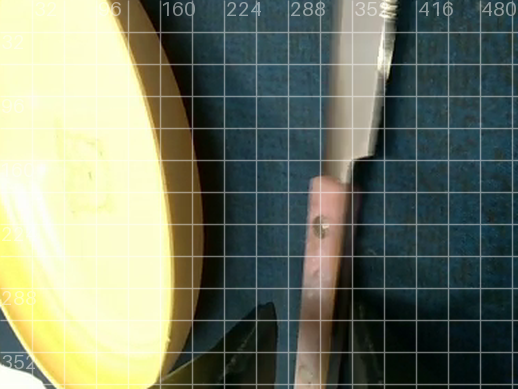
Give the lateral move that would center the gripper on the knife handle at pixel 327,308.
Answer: right 4 millimetres
